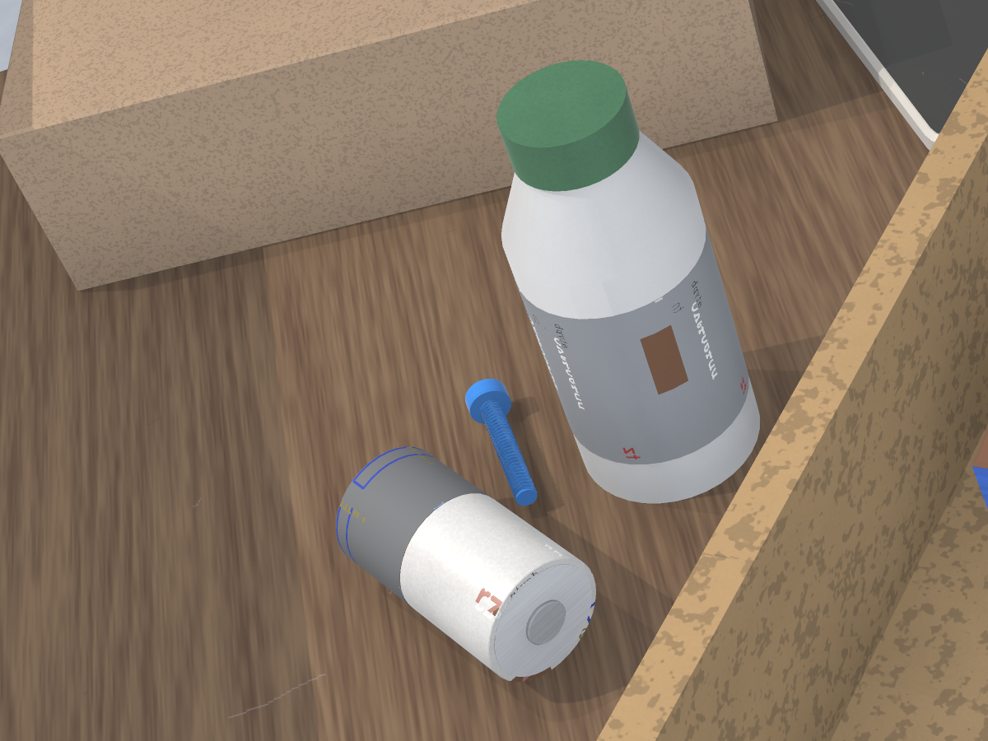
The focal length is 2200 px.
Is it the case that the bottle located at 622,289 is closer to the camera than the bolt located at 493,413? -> Yes
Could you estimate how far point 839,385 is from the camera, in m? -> About 0.460 m
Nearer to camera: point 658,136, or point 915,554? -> Point 915,554
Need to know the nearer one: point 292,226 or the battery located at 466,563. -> The battery located at 466,563
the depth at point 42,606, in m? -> About 0.588 m
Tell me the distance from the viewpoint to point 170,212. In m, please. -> About 0.658 m
